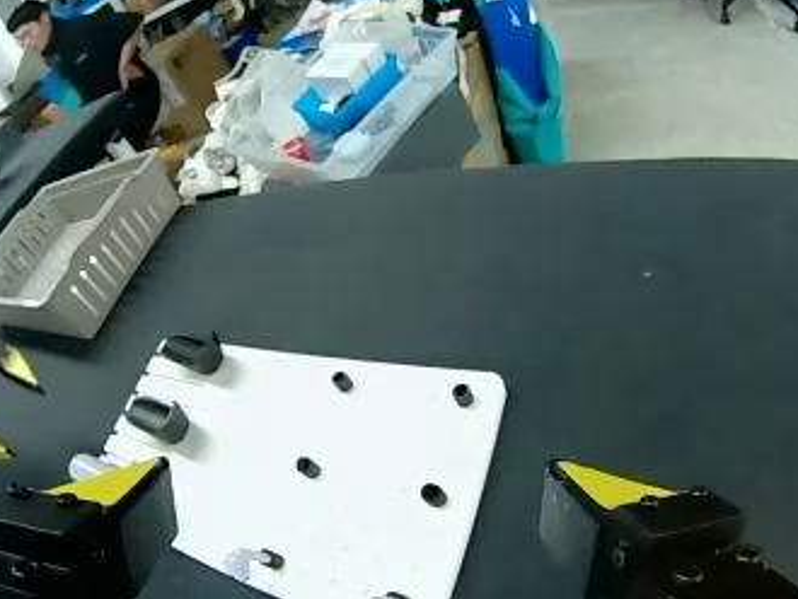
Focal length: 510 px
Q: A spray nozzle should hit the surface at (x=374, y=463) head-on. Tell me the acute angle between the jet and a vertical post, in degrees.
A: 1
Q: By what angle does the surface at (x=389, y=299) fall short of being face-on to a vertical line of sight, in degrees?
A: 0
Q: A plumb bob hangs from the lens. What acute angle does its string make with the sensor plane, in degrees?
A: 46
